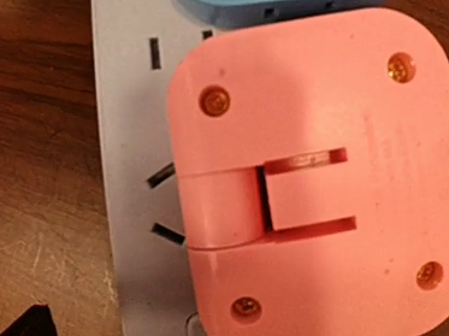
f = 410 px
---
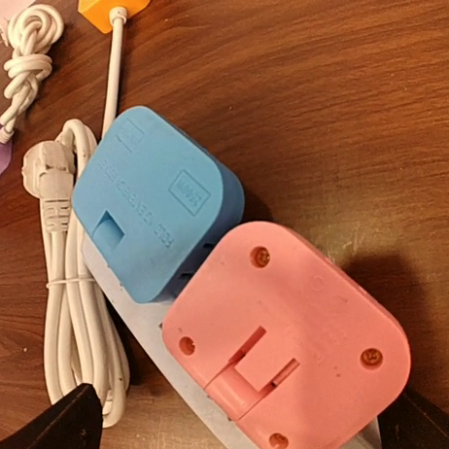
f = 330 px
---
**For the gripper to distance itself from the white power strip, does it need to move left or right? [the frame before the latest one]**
Right.

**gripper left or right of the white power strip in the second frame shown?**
Right.

